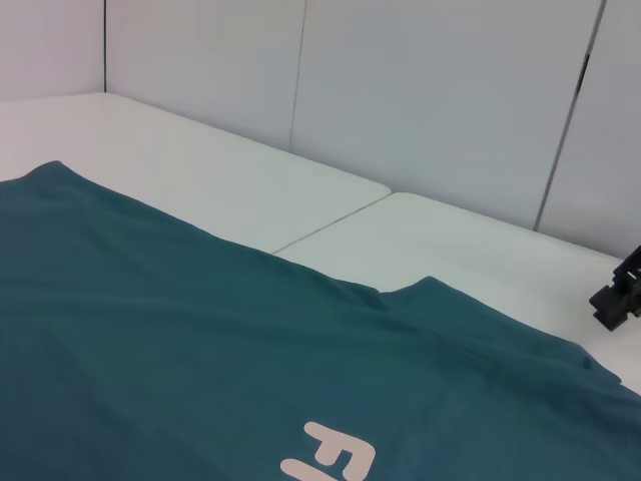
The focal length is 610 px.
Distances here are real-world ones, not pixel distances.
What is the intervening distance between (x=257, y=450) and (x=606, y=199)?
573mm

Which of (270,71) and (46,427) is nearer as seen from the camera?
(46,427)

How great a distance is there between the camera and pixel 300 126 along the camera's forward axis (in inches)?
36.85

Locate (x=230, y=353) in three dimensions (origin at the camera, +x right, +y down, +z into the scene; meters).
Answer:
(-0.060, 0.078, 0.442)

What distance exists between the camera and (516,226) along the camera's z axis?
2.570 feet

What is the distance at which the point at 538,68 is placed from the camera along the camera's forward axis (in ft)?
2.435

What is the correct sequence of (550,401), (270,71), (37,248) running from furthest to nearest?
1. (270,71)
2. (37,248)
3. (550,401)

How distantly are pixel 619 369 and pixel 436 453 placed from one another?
0.713 feet

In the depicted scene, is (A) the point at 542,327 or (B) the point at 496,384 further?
(A) the point at 542,327

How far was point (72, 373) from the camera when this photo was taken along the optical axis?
1.309 ft

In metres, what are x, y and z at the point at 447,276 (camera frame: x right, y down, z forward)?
(0.135, 0.032, 0.621)

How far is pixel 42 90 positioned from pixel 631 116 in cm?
86.7

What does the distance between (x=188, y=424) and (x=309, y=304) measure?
175 mm

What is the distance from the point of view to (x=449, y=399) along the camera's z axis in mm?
429

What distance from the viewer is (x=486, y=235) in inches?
29.11

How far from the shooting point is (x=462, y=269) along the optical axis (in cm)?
64.4

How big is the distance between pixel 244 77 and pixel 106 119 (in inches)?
8.80

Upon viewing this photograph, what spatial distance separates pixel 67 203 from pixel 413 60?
0.473 meters

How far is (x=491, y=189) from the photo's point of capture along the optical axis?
81.2cm

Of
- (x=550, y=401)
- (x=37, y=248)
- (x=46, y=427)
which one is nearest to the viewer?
(x=46, y=427)

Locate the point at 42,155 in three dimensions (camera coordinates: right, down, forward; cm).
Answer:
(-33.9, -11.1, 76.9)

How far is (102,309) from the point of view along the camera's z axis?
470 millimetres

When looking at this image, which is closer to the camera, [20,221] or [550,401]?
[550,401]
